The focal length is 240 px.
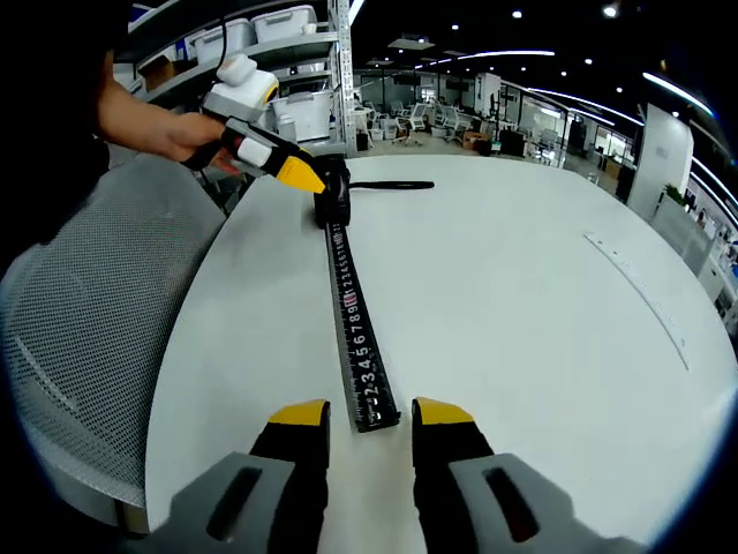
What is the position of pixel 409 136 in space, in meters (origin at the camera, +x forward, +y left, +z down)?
(4.249, -0.753, -3.009)

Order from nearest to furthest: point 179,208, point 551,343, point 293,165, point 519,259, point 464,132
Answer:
point 551,343, point 293,165, point 519,259, point 179,208, point 464,132

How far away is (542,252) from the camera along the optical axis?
0.257 m

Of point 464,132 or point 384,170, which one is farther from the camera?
point 464,132

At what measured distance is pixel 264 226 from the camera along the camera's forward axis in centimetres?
32.3

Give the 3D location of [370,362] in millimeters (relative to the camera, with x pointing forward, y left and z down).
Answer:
(152, 1, 49)

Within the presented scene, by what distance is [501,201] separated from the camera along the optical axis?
1.202 feet

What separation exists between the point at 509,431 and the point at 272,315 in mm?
204

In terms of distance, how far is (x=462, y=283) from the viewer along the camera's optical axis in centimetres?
22.1

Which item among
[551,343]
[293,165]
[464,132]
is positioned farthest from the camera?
[464,132]

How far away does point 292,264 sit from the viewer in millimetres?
252

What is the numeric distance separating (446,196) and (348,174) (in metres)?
0.172

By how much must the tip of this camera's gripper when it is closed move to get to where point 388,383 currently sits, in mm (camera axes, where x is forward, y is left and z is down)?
(15, -5, -2)

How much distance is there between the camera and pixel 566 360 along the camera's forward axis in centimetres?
14.9

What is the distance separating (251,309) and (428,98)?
247.75 inches

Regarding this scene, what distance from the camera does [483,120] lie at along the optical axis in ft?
12.101

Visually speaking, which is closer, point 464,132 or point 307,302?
point 307,302

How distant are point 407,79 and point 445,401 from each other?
633.7cm

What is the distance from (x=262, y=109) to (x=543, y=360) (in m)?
0.392

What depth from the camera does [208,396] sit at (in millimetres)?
142

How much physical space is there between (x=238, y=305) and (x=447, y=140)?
5230 mm

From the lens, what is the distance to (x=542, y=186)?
46.1 cm

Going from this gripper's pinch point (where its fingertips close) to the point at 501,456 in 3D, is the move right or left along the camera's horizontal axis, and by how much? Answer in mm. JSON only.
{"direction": "right", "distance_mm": 37}

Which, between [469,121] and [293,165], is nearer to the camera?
[293,165]

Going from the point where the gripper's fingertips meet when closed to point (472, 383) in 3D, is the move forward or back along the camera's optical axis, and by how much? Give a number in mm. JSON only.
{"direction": "forward", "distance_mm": 23}

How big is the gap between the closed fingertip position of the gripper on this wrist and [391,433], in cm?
2.8

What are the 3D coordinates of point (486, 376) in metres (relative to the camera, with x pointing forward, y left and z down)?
(0.151, -0.080, 0.064)
